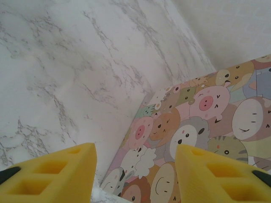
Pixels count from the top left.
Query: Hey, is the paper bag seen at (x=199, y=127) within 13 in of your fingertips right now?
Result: Yes.
